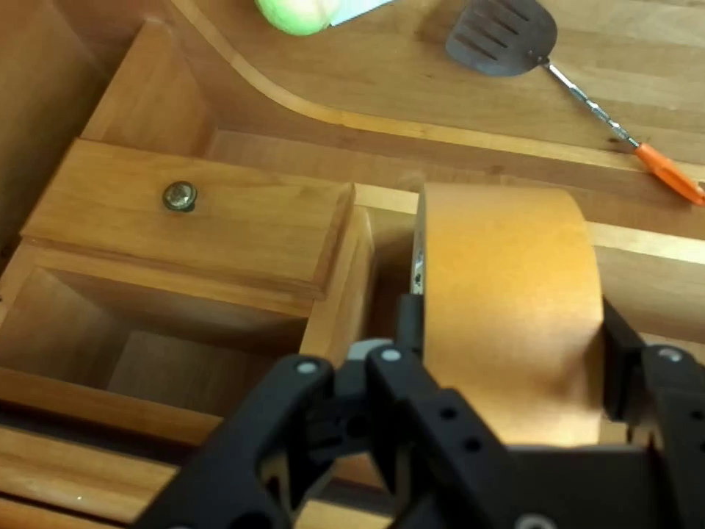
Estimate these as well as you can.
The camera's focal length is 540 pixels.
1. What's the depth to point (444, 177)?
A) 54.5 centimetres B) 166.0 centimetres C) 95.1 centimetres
A)
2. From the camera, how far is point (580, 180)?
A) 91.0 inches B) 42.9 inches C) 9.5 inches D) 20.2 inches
D)
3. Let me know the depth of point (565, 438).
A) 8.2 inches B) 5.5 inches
B)
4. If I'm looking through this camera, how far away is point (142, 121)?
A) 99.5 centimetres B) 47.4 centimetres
B)
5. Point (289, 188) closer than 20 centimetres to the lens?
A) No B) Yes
A)
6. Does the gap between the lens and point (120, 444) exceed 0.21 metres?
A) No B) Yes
B)
